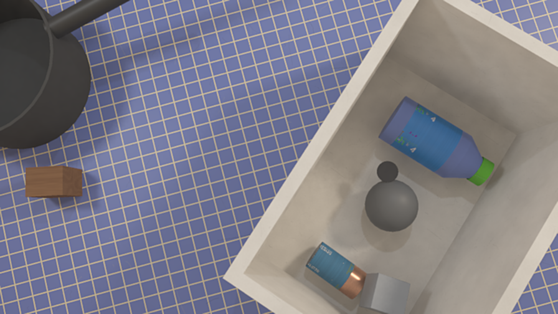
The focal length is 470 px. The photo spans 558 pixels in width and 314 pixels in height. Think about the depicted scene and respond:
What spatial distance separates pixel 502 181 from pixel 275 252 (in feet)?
0.847

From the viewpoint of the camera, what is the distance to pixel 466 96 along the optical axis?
0.526 meters

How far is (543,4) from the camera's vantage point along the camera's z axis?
1.835 feet

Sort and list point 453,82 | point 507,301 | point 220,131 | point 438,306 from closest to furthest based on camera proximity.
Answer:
1. point 507,301
2. point 438,306
3. point 453,82
4. point 220,131

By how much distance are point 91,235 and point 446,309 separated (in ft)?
1.293

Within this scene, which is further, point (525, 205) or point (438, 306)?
point (438, 306)

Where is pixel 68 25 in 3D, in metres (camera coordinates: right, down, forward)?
(-0.214, -0.134, 0.474)

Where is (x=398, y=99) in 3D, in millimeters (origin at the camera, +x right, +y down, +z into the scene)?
(141, -68, 548)

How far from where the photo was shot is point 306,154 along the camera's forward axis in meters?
0.376

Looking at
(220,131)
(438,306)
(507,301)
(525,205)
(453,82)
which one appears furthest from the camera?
(220,131)

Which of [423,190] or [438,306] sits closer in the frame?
[438,306]

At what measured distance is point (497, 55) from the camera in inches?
16.32

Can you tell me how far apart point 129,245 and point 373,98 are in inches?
13.09

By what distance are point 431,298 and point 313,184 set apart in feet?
0.572

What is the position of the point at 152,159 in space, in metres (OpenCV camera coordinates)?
(-0.150, 0.003, 0.551)

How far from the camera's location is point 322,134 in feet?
1.237

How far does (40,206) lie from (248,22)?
13.00 inches

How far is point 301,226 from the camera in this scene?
1.752 feet

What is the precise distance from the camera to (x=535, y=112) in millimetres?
466

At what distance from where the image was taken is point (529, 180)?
437 millimetres

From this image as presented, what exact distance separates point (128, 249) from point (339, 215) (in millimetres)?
247

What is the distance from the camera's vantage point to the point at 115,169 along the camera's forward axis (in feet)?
1.808

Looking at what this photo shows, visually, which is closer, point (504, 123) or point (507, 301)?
point (507, 301)
